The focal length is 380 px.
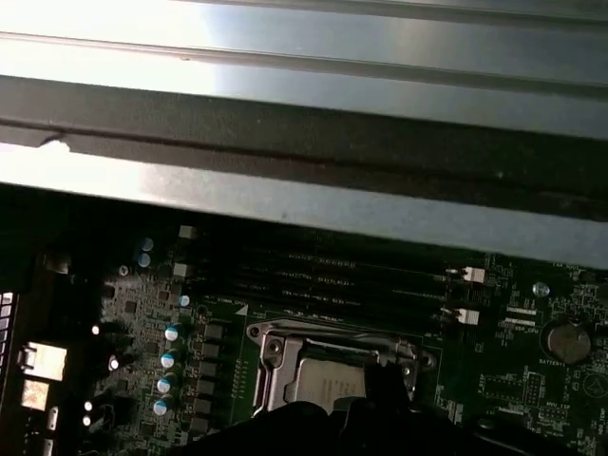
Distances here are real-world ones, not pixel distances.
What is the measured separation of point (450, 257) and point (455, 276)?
1.0 centimetres

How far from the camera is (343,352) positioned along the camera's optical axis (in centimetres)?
20.1

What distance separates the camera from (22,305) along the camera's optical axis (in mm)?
189

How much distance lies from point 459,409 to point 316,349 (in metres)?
0.081

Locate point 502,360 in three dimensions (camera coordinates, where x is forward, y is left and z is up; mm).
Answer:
(194, -104, -65)

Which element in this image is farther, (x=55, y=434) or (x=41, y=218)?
(x=55, y=434)

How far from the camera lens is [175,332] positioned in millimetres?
205

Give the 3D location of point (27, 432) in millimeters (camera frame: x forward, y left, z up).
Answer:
(204, 150, -108)

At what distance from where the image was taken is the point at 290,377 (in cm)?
19.9

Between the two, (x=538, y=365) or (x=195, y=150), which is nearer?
(x=195, y=150)

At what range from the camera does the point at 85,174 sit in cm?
6.3

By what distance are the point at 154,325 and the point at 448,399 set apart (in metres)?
0.167

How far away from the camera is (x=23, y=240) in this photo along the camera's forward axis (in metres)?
0.160

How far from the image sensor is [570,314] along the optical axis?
19.0cm

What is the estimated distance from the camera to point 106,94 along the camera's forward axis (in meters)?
0.062

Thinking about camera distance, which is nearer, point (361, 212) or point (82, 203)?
point (361, 212)

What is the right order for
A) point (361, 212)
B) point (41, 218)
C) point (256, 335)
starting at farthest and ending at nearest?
point (256, 335)
point (41, 218)
point (361, 212)

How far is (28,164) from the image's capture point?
65 millimetres

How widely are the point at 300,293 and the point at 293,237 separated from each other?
0.030 m

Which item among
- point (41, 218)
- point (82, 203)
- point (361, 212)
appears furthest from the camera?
point (82, 203)

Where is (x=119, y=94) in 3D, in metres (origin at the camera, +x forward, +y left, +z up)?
(0.061, 0.030, 0.023)

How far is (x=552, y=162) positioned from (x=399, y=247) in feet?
0.490

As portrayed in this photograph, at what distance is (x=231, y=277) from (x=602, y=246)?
178mm
